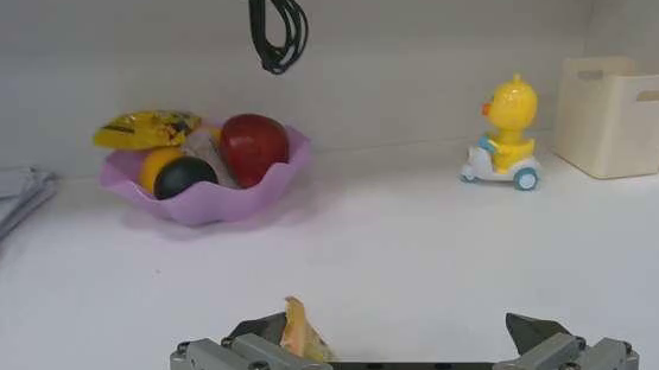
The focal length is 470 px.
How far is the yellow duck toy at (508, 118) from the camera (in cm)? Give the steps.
Actual size ~ 11.3 cm
Endpoints: (499, 179), (515, 75)
Size in pixels = sqrt((515 - 499)**2 + (179 - 75)**2) = 105 px
Depth = focal length * actual size / size in pixels = 470 * 11.3 / 105 = 50.6 cm
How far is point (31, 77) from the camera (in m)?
0.52
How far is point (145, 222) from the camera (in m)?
0.47
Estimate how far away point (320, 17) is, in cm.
56.7
